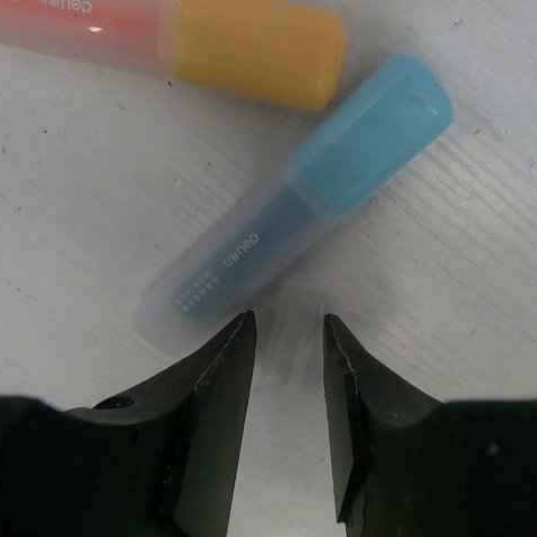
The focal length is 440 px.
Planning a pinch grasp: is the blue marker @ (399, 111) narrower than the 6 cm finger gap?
yep
